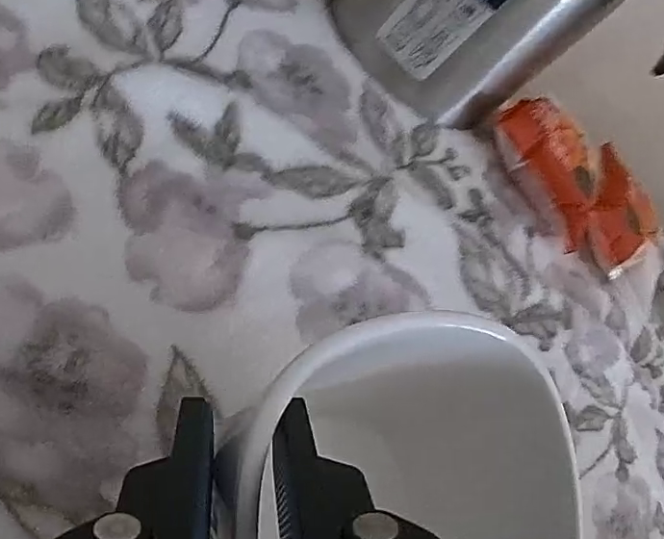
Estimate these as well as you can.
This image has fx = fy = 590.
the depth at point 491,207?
The camera is 32.9 cm from point 491,207.
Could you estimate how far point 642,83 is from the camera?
Depth: 43.0 cm.
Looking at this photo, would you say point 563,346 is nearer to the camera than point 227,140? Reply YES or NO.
NO
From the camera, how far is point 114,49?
Maybe 22.7 cm.
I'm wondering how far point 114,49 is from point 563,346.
It comes to 27.7 cm.
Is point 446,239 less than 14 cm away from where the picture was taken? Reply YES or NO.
NO
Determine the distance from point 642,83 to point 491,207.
About 23.2 cm apart.
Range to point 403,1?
It's roughly 28.4 cm from the lens.
